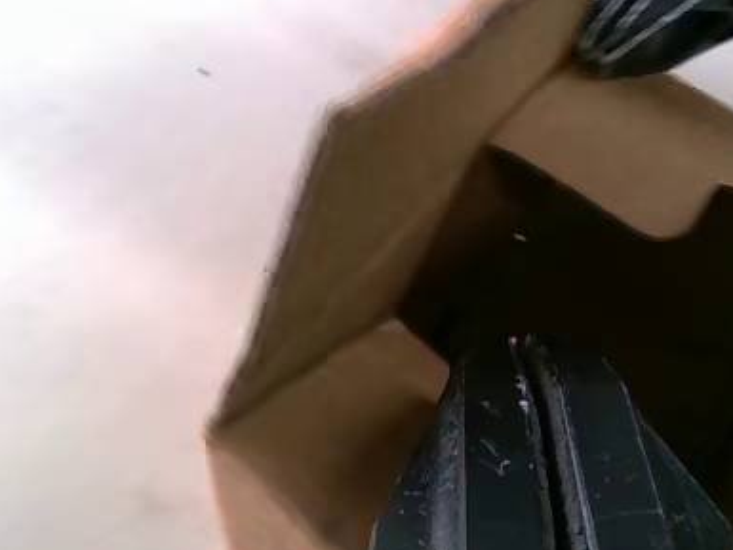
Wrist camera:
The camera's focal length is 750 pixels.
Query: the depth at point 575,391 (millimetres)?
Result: 72 millimetres
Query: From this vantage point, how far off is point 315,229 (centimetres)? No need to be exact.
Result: 8 centimetres
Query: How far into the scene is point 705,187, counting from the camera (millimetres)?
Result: 117 millimetres
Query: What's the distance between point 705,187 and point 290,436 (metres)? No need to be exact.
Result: 0.08 metres
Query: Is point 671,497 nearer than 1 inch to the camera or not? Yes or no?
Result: No
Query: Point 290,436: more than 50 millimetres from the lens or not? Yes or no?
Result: Yes
